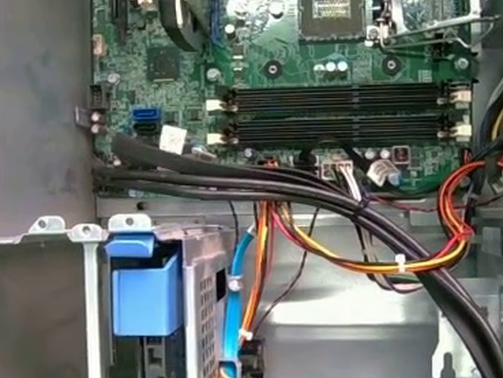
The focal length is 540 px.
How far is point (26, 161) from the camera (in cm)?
28.5
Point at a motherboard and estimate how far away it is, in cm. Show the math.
Position in the image: (286, 27)
Edge pixels: (93, 39), (468, 41)
Apparent size = √((468 - 93)² + (41 - 39)²) = 375 px
True size ≈ 23.5 cm
Depth = focal length × true size / apparent size = 540 × 23.5 / 375 = 33.8 cm
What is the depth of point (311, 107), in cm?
33.9
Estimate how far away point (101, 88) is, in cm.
34.5
